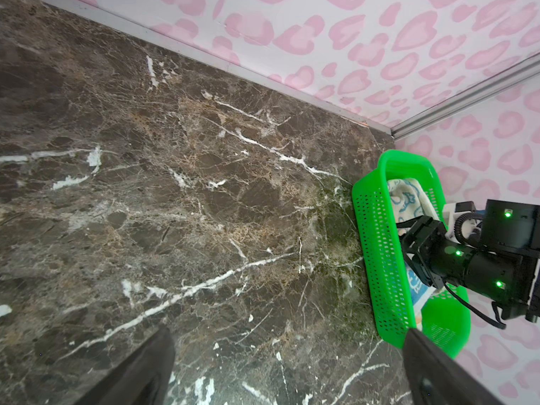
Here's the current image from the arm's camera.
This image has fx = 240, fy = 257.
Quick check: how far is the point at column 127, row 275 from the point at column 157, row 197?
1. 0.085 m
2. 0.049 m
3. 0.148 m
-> 1.
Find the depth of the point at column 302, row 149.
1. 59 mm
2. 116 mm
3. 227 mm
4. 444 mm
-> 4.
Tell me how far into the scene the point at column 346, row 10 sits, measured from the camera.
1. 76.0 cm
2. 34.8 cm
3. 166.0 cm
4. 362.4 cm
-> 2.
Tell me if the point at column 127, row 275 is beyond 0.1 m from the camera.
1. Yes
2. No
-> 1.
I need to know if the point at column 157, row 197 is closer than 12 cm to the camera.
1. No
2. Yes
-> 1.
